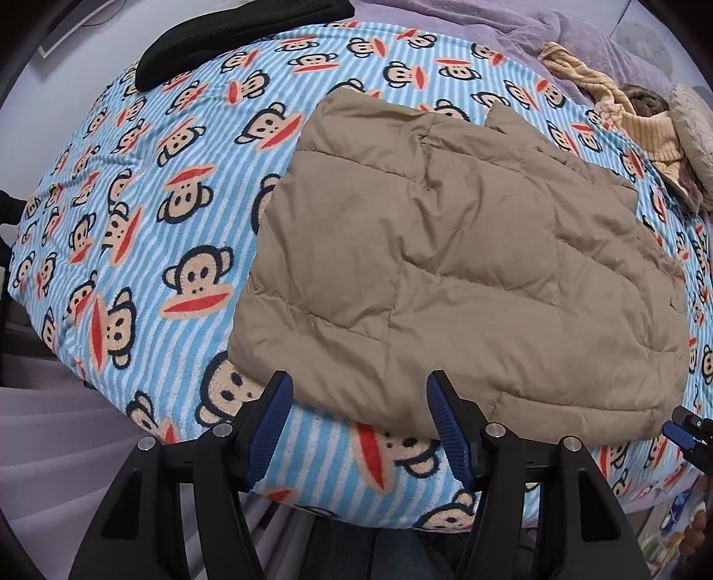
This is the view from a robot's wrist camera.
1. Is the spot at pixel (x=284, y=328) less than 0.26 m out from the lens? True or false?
True.
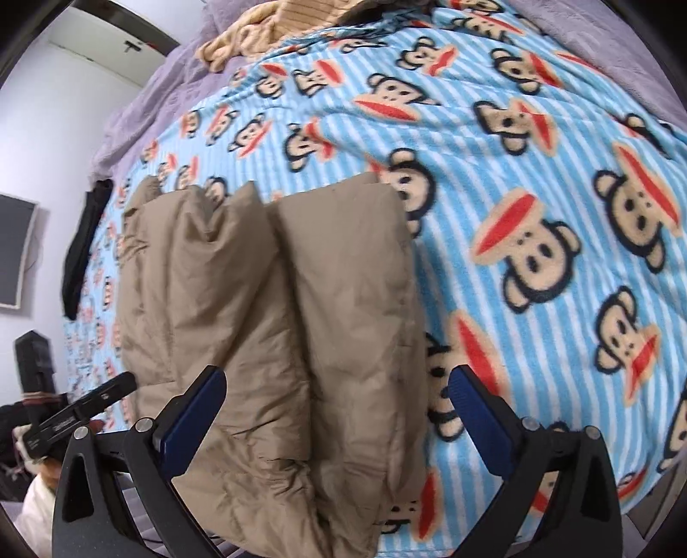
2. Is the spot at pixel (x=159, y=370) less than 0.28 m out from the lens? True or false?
True.
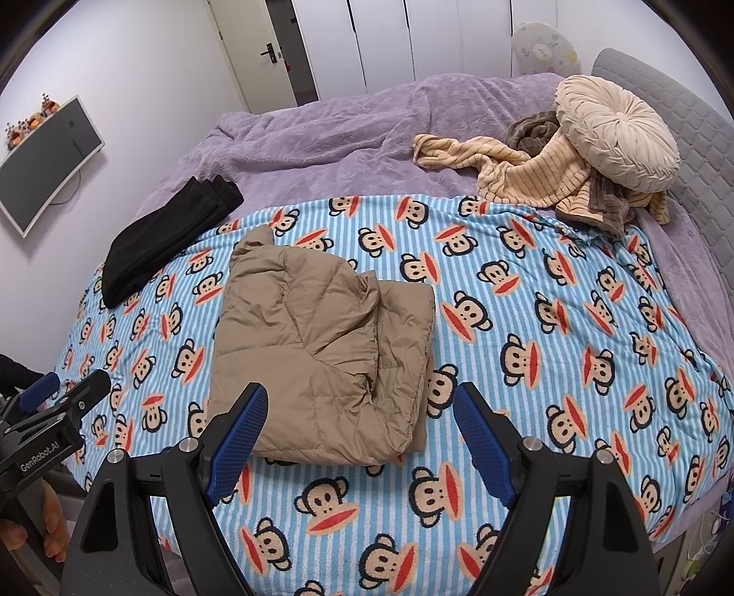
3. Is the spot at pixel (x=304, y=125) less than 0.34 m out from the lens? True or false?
False.
